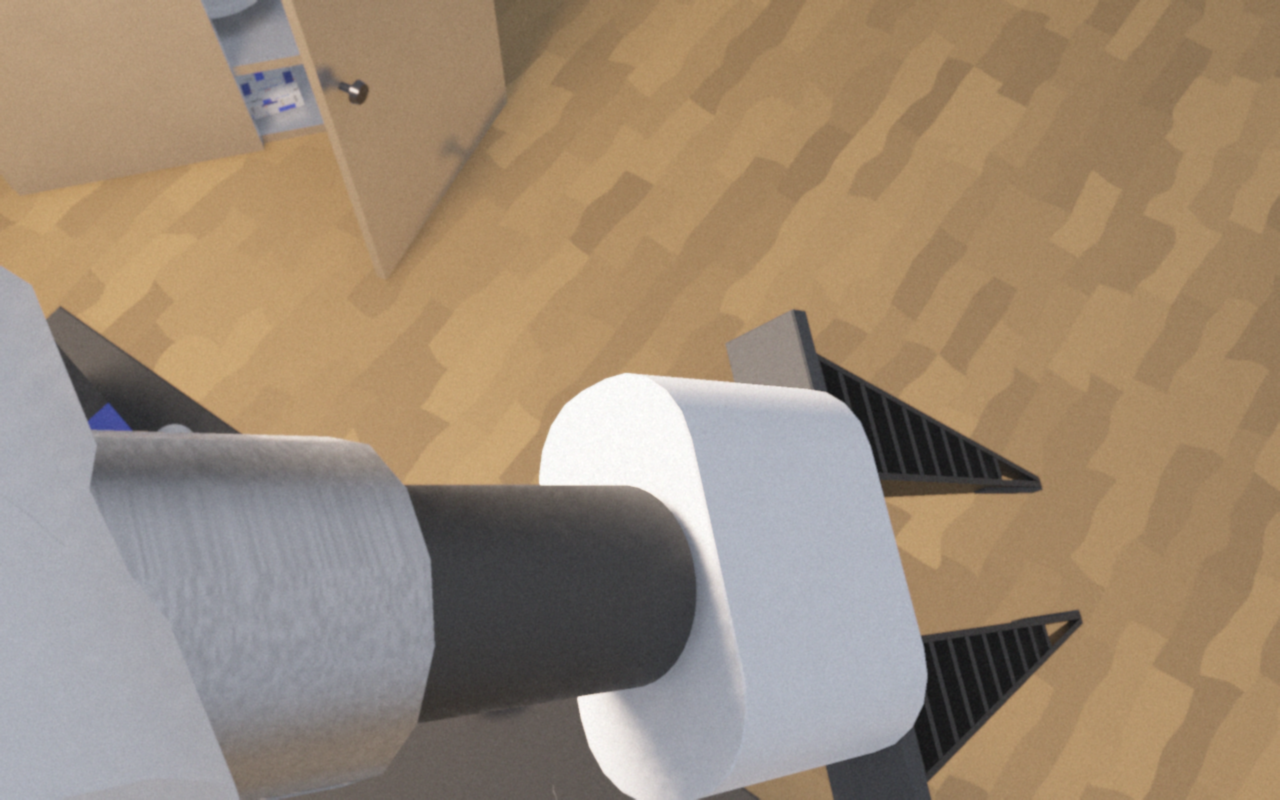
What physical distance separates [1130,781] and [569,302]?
896mm

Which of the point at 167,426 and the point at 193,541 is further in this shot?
the point at 167,426

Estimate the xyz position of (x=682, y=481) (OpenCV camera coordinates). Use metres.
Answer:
(0.008, 0.016, 0.242)

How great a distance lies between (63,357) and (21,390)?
1.749ft

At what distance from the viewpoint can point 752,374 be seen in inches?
12.23

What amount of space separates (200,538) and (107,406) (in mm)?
582

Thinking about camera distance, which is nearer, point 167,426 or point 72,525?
point 72,525

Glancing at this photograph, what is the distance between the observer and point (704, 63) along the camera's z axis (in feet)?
6.021

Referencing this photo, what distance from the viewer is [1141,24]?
1.875 metres

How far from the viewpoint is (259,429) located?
1.561 metres

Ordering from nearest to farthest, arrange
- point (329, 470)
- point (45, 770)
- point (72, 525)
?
point (45, 770) → point (72, 525) → point (329, 470)

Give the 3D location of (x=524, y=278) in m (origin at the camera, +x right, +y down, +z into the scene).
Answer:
(-0.157, -0.165, 1.664)

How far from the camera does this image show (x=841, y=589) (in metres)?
0.258

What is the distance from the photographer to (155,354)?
5.279ft

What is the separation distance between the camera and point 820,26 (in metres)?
1.869

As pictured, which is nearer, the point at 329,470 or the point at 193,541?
the point at 193,541

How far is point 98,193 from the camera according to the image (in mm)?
1723

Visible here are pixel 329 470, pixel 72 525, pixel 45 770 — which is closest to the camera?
pixel 45 770

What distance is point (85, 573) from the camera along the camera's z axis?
142 mm

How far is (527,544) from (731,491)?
52 millimetres

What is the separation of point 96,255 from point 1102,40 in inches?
59.01

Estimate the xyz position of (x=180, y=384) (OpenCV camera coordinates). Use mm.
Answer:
(-596, -20, 1589)
